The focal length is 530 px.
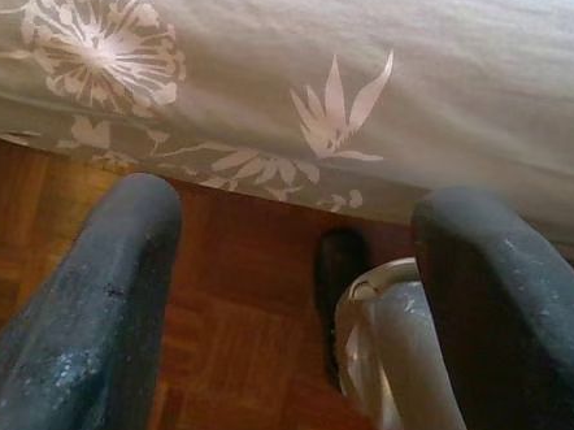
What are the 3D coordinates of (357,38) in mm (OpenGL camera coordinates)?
(33, 84, -247)

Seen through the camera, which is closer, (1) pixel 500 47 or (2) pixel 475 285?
(2) pixel 475 285

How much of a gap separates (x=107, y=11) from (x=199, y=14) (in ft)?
0.159

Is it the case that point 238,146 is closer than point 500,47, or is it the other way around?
point 500,47

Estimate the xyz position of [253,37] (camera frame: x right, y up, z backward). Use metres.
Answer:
(-0.017, 0.088, -0.252)

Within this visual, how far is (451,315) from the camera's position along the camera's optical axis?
0.298ft

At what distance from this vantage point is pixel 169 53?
26.3cm

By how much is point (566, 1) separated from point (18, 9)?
0.883 ft

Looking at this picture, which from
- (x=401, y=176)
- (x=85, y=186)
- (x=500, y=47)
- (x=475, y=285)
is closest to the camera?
(x=475, y=285)

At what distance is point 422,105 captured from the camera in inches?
10.17

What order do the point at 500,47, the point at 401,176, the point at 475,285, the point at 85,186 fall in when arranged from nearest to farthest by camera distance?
the point at 475,285, the point at 500,47, the point at 401,176, the point at 85,186

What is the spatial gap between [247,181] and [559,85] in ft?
0.681

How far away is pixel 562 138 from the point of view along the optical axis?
259mm

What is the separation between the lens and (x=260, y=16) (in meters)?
0.249

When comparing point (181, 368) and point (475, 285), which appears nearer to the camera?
point (475, 285)

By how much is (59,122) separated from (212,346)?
1.523 feet

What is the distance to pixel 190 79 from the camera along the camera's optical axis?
0.886ft

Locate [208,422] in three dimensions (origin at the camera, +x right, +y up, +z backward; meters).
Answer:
(-0.108, -0.281, -0.725)

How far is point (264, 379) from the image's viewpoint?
718 mm

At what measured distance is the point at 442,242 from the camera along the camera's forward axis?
0.302ft

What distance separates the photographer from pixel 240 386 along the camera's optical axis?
0.719 meters

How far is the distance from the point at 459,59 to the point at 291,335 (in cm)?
52.6

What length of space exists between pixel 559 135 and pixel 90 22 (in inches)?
9.49
